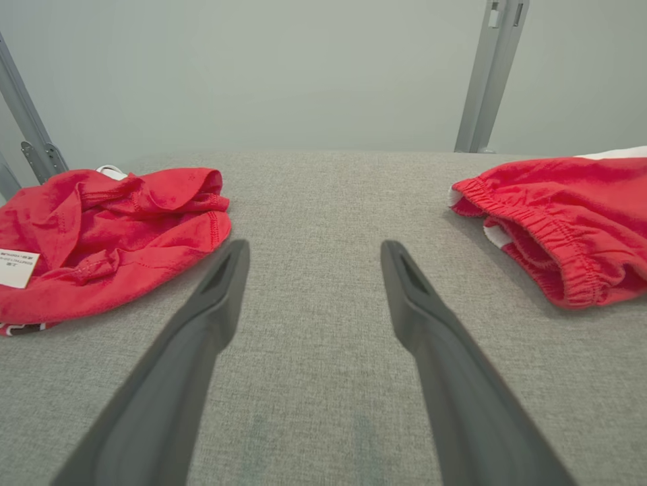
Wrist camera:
How far is point column 36, row 174 from me, looking through this camera? Measure in cm.
~76.3 cm
What's the distance from my viewpoint to the garment located at column 601, row 208? Measure in cm.
~20.4 cm
How far into the scene is point column 415, row 412, counting from the camera? Measure in cm.
~16.4 cm
closest to cam between point column 269, row 325 and point column 514, row 87?
point column 269, row 325
What's the distance between point column 361, row 292 and the garment located at column 601, row 208? Measure in cm.
~15.5 cm
Let me know the depth of point column 583, row 116. Measure in cm.
~63.5 cm
Is point column 42, row 69 farther from the camera than point column 361, row 292, or is it the other way around?
point column 42, row 69
